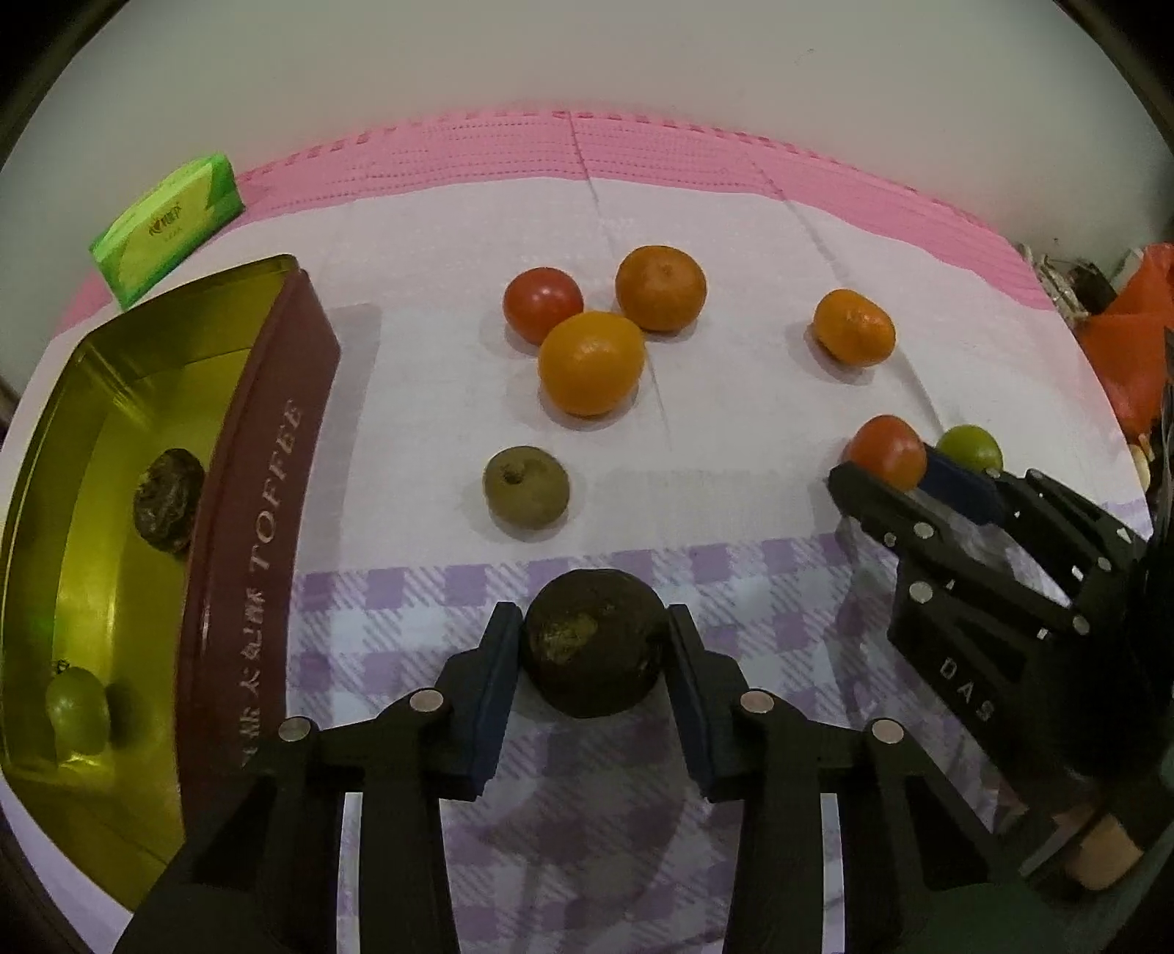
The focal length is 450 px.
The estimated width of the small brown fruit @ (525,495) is 2.5 centimetres.
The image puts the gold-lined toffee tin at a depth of 10.7 centimetres.
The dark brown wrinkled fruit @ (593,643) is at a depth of 10.4 centimetres.
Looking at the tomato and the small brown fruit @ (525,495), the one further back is the tomato.
